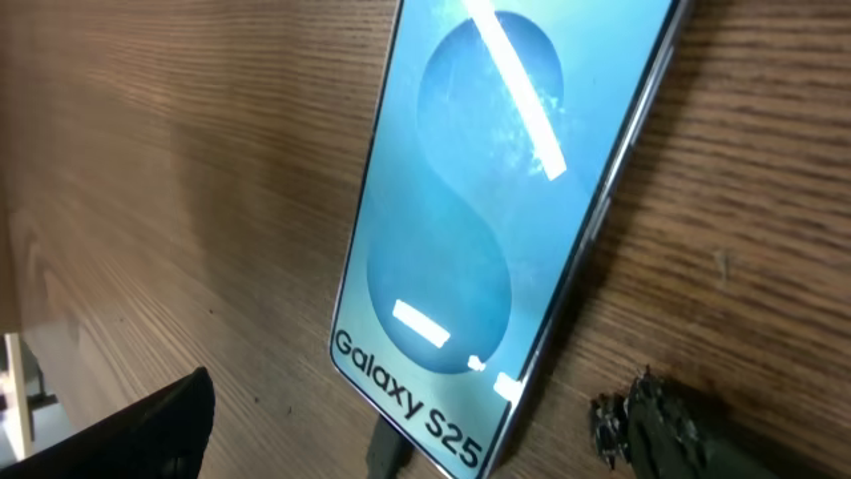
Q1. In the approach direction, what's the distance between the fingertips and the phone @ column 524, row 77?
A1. 0.028 metres.

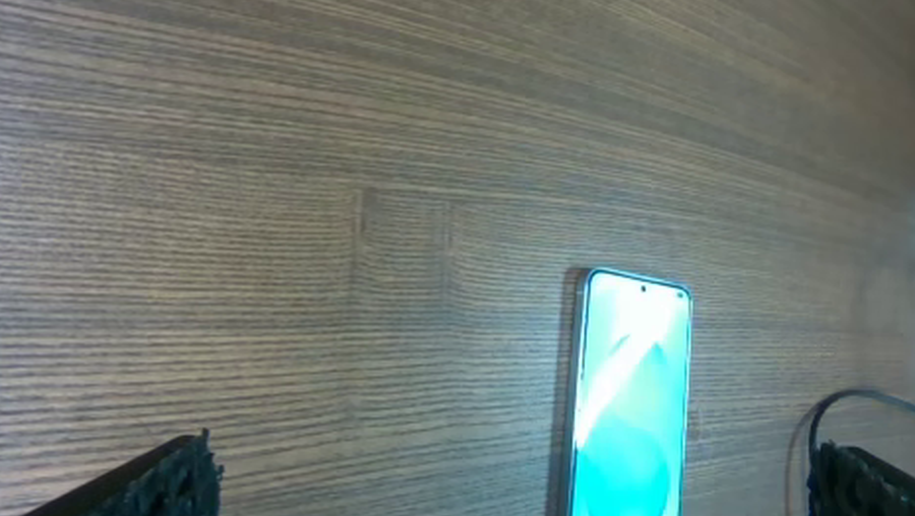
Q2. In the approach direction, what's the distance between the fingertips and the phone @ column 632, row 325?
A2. 0.176 metres.

